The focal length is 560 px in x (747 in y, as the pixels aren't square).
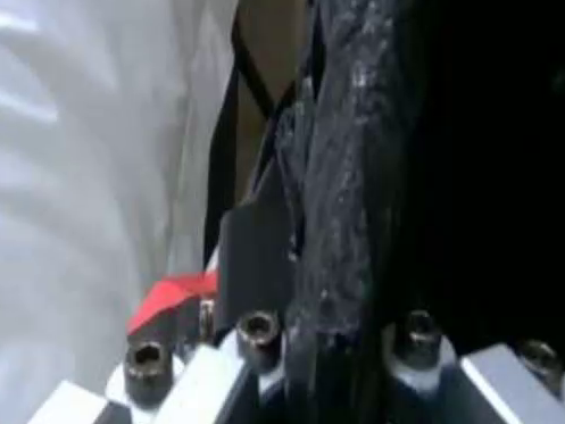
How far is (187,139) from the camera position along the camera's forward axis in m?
0.422

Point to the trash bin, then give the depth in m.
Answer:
(366, 86), 0.094 m

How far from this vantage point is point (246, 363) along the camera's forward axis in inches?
3.48

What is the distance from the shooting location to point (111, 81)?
0.334 meters

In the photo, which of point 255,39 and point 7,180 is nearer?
point 7,180

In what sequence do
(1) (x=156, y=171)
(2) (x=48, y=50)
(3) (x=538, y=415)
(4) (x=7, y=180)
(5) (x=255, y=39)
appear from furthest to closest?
1. (5) (x=255, y=39)
2. (1) (x=156, y=171)
3. (2) (x=48, y=50)
4. (4) (x=7, y=180)
5. (3) (x=538, y=415)

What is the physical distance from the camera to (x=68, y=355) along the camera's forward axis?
0.264 meters

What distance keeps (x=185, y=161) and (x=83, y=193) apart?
128mm

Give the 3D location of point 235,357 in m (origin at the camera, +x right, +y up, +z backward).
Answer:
(-0.008, -0.019, -0.098)

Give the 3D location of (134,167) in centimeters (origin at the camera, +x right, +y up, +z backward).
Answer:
(-9.3, 2.1, -34.1)

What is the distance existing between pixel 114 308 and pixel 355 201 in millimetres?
240

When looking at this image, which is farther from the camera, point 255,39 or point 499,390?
point 255,39

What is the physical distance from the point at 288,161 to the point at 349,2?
0.119ft

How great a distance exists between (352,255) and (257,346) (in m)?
0.021

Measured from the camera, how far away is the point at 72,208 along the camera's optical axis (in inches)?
11.17

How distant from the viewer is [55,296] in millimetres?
264

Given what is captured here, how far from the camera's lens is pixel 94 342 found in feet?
0.927

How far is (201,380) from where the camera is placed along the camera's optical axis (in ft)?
0.278
